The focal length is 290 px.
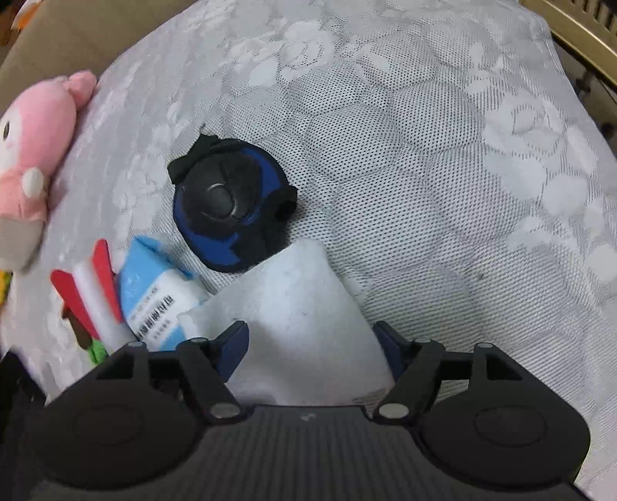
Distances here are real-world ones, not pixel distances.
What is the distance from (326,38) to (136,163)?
0.875 ft

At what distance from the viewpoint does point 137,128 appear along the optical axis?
321 mm

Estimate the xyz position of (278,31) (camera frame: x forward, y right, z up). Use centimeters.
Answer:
(26.9, -3.8, 28.4)

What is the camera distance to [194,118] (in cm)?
27.5

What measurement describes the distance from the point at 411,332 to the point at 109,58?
886 millimetres

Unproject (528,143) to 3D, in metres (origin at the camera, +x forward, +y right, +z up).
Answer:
(0.157, 0.165, 0.089)

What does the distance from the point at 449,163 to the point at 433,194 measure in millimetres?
29

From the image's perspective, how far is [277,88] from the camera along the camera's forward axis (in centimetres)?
24.3

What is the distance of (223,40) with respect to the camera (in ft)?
1.005

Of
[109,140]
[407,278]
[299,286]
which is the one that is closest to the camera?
[299,286]

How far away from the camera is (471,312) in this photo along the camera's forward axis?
0.155 m

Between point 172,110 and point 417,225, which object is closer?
point 417,225

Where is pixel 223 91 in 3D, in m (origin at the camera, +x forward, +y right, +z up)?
(0.270, -0.096, 0.189)

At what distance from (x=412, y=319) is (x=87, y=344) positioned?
0.282 metres

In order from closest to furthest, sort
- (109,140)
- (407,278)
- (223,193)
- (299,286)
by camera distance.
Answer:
(299,286) → (407,278) → (223,193) → (109,140)

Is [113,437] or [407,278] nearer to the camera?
[113,437]

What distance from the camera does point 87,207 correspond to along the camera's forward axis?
32.7 centimetres

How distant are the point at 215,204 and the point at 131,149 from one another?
0.227 metres

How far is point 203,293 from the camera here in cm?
18.9

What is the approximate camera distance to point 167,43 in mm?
375

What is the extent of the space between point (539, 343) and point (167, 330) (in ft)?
0.822

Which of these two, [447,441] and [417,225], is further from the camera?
[417,225]

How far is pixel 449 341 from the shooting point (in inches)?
6.13
